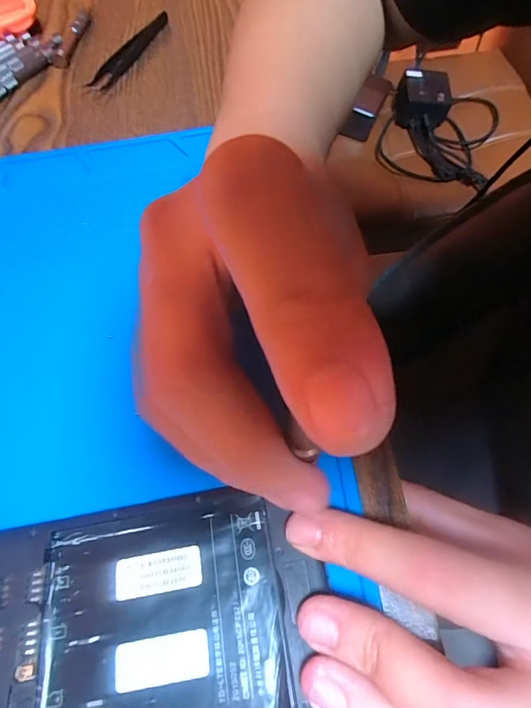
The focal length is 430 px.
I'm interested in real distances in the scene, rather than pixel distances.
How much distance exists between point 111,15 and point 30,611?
17.79 inches

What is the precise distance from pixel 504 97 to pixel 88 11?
2.325ft

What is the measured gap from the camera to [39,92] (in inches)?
12.43

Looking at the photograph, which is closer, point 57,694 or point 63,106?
point 57,694

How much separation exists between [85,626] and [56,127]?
12.01 inches

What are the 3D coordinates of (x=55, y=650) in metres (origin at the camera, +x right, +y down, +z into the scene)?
(-0.071, 0.099, 0.151)

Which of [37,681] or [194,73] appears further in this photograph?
[194,73]

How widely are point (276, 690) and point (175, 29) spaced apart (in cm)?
45.1

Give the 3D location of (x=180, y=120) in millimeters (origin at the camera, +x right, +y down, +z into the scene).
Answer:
(-60, -167, 292)

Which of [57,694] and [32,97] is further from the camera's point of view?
[32,97]

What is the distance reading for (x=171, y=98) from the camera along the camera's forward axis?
305mm

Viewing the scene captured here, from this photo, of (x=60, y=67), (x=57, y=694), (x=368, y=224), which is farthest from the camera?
(x=368, y=224)

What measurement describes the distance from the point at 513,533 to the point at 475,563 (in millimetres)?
60

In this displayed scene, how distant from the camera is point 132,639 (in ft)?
0.497

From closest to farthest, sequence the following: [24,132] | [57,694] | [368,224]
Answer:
[57,694], [24,132], [368,224]

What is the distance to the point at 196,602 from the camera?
0.155m

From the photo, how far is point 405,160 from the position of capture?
27.23 inches

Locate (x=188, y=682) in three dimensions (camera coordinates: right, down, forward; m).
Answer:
(-0.025, 0.104, 0.145)

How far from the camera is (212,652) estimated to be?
14.8 cm

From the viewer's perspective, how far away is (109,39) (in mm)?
343

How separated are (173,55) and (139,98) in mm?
65

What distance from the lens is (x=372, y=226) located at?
645mm

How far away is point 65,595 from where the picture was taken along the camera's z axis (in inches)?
6.25
